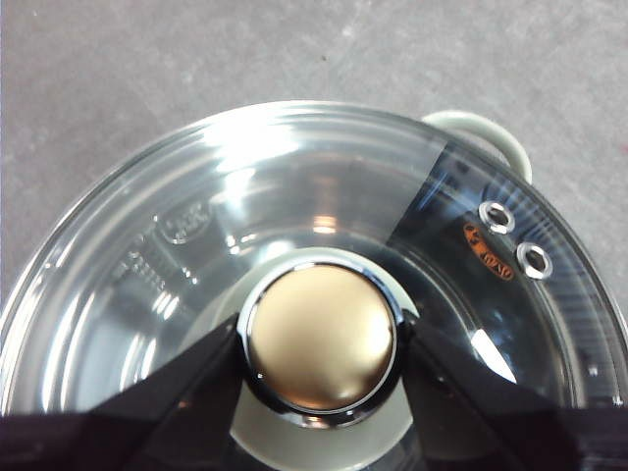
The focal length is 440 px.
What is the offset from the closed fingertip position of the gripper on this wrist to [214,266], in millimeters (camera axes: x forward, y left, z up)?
(101, 56, 11)

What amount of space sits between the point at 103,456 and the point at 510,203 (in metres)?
0.190

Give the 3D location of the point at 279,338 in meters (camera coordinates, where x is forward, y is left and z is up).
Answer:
(0.109, 0.010, -0.025)

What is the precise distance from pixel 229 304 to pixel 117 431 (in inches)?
2.92

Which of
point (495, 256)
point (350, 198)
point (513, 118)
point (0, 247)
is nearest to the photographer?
point (495, 256)

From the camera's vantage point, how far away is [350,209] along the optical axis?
235 millimetres

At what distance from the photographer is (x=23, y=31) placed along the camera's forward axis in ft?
1.358

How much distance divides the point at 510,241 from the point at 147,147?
173mm

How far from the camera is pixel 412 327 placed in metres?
0.117

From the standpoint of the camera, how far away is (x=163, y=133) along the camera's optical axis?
37.0cm

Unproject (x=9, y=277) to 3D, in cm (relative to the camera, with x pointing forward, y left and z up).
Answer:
(32.0, 22.3, -2.9)

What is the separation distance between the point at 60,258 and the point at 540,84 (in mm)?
399

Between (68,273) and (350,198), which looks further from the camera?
(350,198)

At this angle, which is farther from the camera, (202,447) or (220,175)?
(220,175)

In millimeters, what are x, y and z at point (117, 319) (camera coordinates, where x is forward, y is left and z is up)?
(205, 93, -38)

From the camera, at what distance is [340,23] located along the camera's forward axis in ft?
1.402

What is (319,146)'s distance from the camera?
0.725 ft

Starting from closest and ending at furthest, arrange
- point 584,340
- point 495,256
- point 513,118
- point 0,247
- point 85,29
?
point 584,340, point 495,256, point 0,247, point 513,118, point 85,29

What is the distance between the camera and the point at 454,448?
0.087 metres

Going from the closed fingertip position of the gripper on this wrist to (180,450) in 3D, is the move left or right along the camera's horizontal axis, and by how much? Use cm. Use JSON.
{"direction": "left", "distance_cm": 2.6}

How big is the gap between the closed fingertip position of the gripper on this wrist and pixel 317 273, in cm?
2.5

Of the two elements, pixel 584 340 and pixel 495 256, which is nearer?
pixel 584 340

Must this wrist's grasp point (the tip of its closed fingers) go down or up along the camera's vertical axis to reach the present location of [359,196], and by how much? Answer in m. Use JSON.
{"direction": "up", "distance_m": 0.047}

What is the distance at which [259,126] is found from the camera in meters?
0.216

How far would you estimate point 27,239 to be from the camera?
331 millimetres

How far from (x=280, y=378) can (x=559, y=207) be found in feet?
1.050

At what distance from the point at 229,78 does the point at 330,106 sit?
0.680 feet
